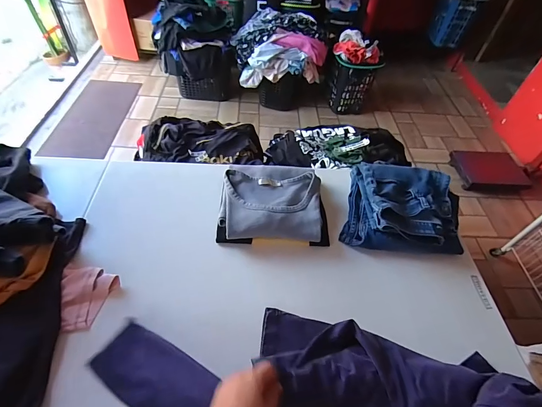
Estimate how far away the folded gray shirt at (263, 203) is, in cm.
73.1
